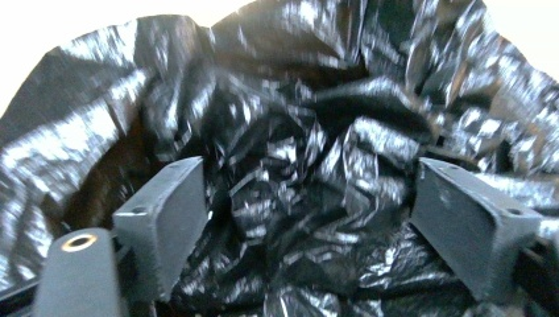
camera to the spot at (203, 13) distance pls 249 millimeters
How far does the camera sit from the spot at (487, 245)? 68 millimeters
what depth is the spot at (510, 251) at 66 millimeters
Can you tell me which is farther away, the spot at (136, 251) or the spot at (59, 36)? the spot at (59, 36)
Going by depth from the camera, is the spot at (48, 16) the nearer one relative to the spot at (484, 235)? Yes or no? no
